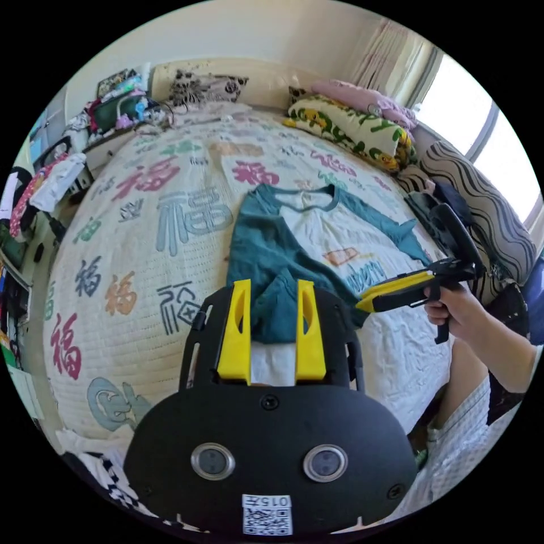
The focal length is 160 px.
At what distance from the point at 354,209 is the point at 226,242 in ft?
1.151

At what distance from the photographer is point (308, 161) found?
50.2 centimetres

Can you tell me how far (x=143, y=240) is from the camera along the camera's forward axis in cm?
22.8

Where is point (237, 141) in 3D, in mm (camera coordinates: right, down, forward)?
(-153, -556, 498)

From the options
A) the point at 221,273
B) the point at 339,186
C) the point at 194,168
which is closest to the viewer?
the point at 221,273

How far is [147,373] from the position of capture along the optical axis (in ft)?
0.477

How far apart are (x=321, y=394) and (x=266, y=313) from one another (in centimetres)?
15.9

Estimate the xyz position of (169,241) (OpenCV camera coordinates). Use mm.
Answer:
(-183, -63, 238)

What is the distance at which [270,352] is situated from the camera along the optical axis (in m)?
0.195

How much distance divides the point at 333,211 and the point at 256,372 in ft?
1.256

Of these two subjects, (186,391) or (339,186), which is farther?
(339,186)

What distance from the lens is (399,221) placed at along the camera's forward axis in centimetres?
46.5

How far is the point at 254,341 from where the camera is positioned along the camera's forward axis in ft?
0.644

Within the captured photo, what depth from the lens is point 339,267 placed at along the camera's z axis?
28.5 cm

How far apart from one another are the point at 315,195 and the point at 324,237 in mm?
150

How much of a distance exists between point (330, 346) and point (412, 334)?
342mm

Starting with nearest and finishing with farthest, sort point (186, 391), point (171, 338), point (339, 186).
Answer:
point (186, 391), point (171, 338), point (339, 186)

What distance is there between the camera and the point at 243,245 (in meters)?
0.245

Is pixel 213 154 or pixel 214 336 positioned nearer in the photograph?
pixel 214 336

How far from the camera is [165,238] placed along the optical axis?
23.9 centimetres

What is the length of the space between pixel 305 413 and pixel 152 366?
0.702ft

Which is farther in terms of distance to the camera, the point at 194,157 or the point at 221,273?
the point at 194,157

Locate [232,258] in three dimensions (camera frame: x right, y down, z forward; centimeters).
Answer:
(-6.5, -3.0, 23.6)
